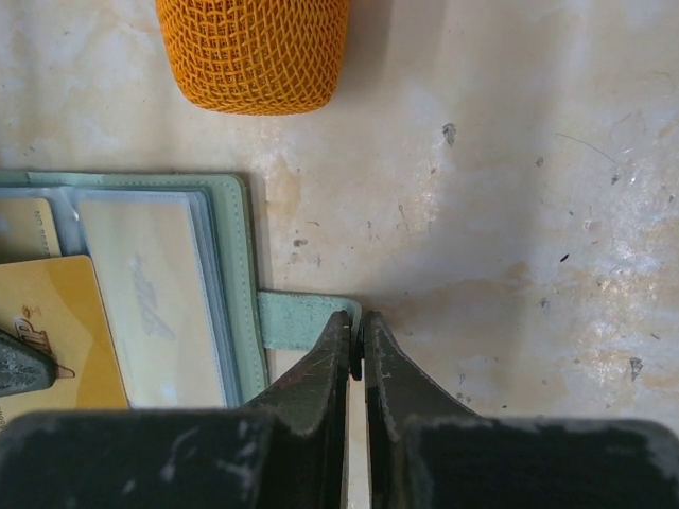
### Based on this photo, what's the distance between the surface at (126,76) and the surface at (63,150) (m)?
about 0.044 m

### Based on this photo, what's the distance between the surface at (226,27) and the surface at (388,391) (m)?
about 0.083 m

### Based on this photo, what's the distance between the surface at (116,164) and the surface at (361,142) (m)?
about 0.098 m

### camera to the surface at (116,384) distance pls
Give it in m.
about 0.199 m

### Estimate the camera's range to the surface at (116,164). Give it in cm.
about 17.7 cm

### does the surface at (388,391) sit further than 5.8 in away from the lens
no

